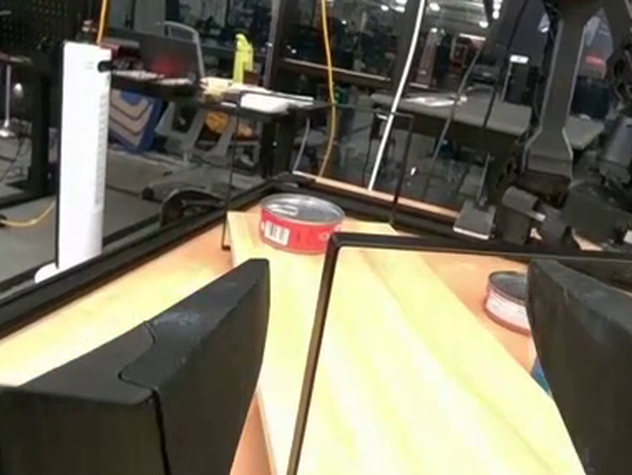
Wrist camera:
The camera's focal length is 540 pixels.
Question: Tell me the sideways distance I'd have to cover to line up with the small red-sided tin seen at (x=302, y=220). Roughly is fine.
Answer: 6 centimetres left

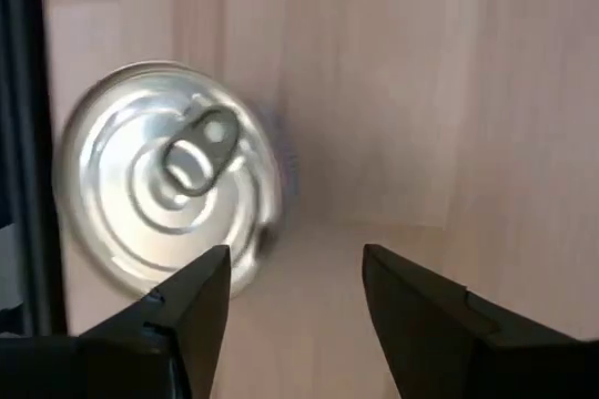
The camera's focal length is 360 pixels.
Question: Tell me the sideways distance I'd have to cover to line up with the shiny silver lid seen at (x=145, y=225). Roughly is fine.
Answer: 5 centimetres left

